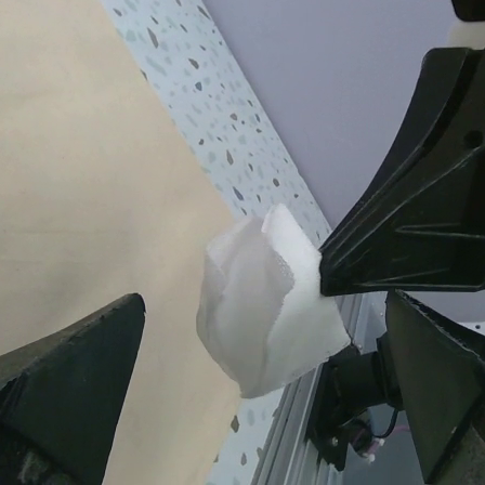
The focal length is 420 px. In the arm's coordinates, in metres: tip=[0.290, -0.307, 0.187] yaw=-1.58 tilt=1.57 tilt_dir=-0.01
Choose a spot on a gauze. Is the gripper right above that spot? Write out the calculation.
Gauze: at (259, 313)
Going straight down, the gripper lands at: (265, 298)
Gap right in the image: about -0.008 m
Gap up in the image: about -0.011 m
Image right, in the arm's axes = (cos(yaw), sin(yaw)) = (cos(-1.58), sin(-1.58)) = (-0.009, -1.000)
Image up, in the arm's axes = (-sin(yaw), cos(yaw)) = (1.000, -0.009)
Move = gap right * image right + gap up * image up = -0.008 * (-0.009, -1.000) + (-0.011) * (1.000, -0.009) = (-0.011, 0.008) m
New position = tip + move = (0.290, -0.307) + (-0.011, 0.008) = (0.279, -0.299) m
Distance to move = sqrt((-0.011)^2 + 0.008^2) = 0.014 m
Lined up (within 0.02 m)? 0.014 < 0.02, so yes
